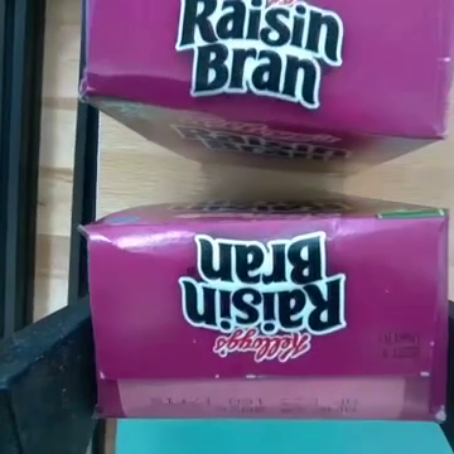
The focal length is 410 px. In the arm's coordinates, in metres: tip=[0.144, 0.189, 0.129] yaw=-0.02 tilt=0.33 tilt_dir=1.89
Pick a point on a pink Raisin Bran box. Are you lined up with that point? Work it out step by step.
Pink Raisin Bran box: at (269, 303)
Where the gripper would land: (261, 302)
Error right in the image ≈ 0.002 m
Error up in the image ≈ 0.007 m
Image right, in the arm's axes = (cos(yaw), sin(yaw)) = (cos(-0.02), sin(-0.02)) = (1.000, -0.020)
Image up, in the arm's axes = (-sin(yaw), cos(yaw)) = (0.020, 1.000)
Move = error right × image right + error up × image up = 0.002 × (1.000, -0.020) + 0.007 × (0.020, 1.000) = (0.002, 0.007) m
Goal = tip + move = (0.144, 0.189) + (0.002, 0.007) = (0.146, 0.196) m
Length of the move = √(0.002² + 0.007²) = 0.007 m
Lined up (within 0.02 m)? 0.007 < 0.02, so yes
